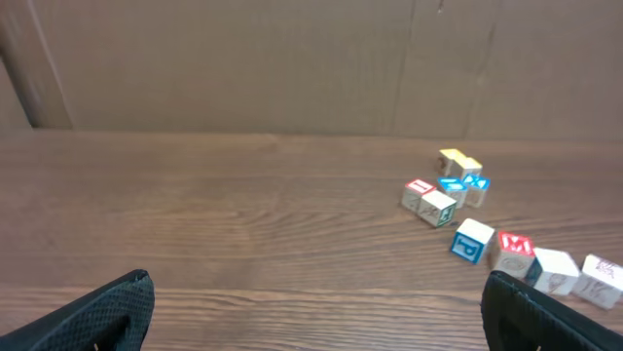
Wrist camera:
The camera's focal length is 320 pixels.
From the fingertips, the distance to the block at 552,276 comes to 30.1 cm.
